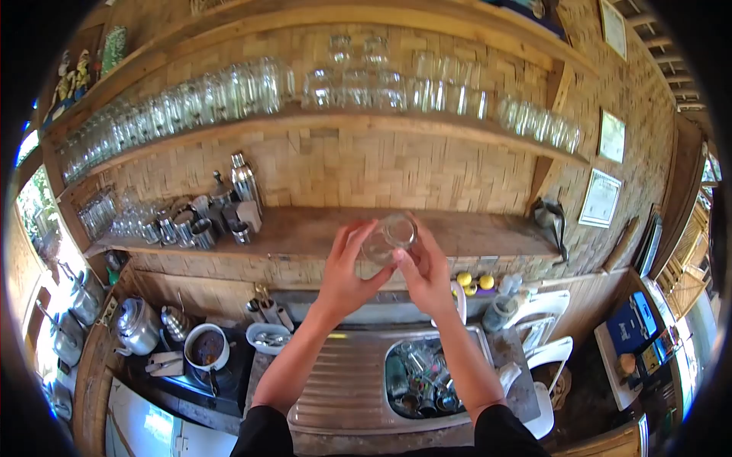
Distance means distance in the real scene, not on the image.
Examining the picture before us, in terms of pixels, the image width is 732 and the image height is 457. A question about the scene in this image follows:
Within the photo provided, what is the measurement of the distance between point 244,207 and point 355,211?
0.310 meters

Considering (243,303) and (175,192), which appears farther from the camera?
(243,303)

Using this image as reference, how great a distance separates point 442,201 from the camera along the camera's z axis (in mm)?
688

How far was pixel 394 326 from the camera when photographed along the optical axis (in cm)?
84.5

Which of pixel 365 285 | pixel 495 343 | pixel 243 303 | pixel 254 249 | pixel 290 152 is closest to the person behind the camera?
pixel 365 285

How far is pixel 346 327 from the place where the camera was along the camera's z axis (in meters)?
0.837

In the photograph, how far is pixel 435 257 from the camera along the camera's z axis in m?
0.318

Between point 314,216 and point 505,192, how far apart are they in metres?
0.606

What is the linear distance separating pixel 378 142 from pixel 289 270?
0.531 meters

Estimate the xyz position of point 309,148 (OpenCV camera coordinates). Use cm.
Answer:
(-15.5, -22.0, 60.2)

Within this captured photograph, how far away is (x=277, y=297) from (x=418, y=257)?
2.130 ft

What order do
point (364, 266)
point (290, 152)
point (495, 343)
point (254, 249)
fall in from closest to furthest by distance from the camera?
point (364, 266) → point (254, 249) → point (290, 152) → point (495, 343)

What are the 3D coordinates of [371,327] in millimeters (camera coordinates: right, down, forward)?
(19, 376, 839)

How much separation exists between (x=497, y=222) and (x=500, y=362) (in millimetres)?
509

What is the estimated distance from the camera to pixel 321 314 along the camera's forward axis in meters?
0.321

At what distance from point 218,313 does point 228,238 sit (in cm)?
59.1

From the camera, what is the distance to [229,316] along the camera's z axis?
904 mm

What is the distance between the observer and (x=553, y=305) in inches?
34.28

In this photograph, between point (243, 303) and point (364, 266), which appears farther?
point (243, 303)

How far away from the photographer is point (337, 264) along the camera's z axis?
328 millimetres

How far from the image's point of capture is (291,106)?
466mm

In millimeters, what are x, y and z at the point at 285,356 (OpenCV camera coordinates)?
(-128, 201, 315)

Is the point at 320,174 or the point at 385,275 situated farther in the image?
the point at 320,174
